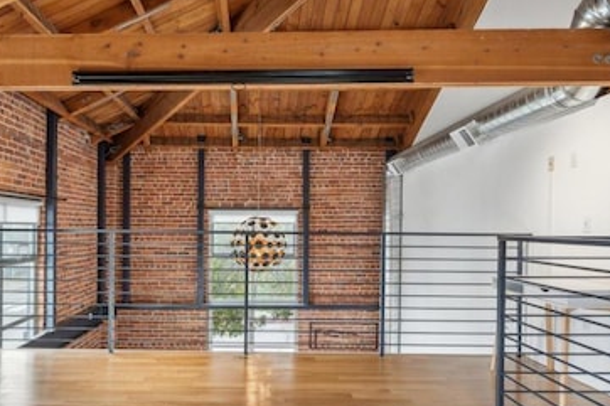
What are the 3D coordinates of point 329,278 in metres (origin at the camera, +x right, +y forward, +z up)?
(0.33, 8.61, -1.08)

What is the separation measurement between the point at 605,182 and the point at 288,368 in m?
2.39

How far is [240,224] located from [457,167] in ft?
9.02

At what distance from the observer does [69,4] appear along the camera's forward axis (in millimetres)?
4213

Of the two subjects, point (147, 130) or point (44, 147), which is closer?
point (44, 147)

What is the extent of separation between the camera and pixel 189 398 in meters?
3.32

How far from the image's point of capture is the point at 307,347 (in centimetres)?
856

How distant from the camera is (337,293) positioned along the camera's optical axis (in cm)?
860

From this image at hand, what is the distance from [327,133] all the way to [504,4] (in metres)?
3.37

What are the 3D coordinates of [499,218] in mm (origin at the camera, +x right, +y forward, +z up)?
(1826, 5866, -149)

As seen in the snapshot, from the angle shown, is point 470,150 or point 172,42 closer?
point 172,42

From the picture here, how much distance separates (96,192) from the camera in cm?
792

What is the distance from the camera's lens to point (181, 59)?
130 inches

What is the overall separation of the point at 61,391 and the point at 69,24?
2736 mm

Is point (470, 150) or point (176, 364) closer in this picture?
point (176, 364)

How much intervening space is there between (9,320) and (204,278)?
329 cm

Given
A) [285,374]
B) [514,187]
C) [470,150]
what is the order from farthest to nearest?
[470,150]
[514,187]
[285,374]

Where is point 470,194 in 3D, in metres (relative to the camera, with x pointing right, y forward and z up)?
(1.76, 6.63, 0.08)

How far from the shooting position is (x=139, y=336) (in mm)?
8374

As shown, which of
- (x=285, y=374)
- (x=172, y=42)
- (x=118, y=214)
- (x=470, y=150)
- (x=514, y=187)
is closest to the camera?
(x=172, y=42)

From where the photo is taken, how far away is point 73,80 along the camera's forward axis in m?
3.24

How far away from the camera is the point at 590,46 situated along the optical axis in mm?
3478

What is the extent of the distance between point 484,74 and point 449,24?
2.94 meters
